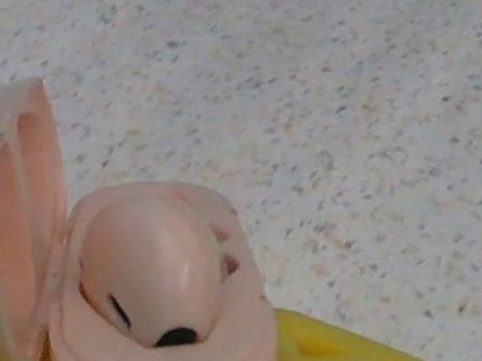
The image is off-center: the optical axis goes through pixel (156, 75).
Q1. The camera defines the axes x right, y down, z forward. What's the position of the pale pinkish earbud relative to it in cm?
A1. [-0.1, 1.5, 6.3]

